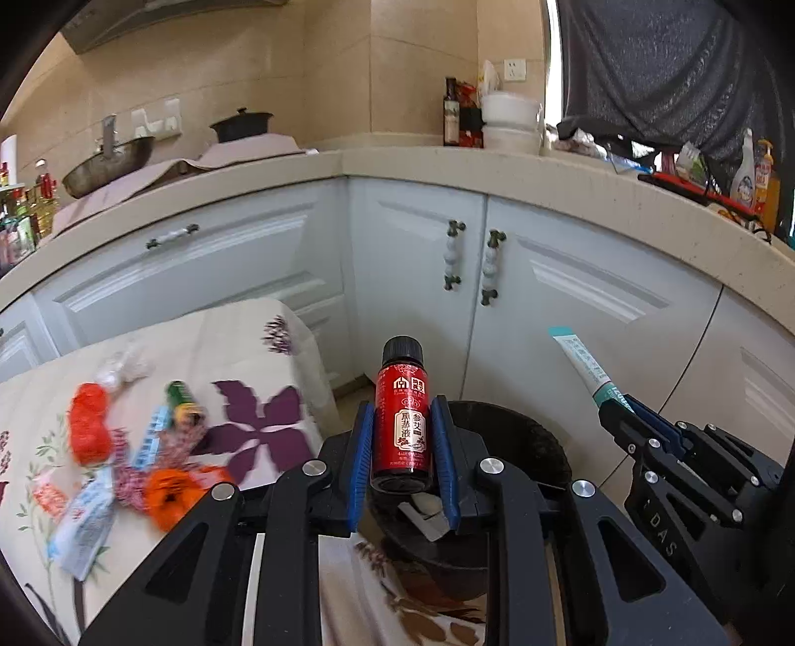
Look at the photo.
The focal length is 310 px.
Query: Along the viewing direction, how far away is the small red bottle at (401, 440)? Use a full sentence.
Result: The small red bottle at (401, 440) lies at roughly 99mm from the camera.
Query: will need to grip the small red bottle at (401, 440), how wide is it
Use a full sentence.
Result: The span of the small red bottle at (401, 440) from edge to edge is 19mm.
